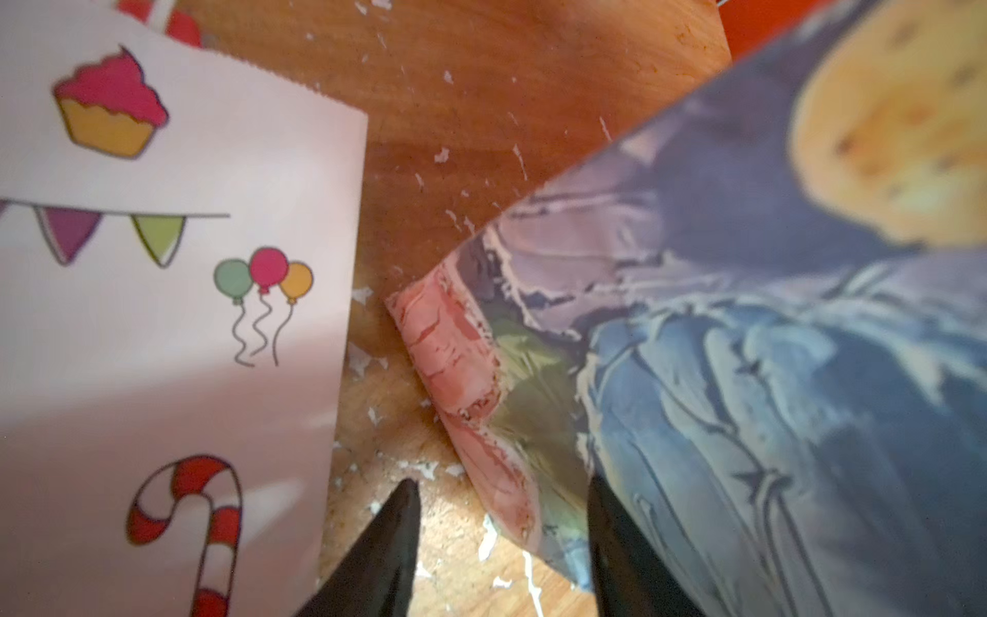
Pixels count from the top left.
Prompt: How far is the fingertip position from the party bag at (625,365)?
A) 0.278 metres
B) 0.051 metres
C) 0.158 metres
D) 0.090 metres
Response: B

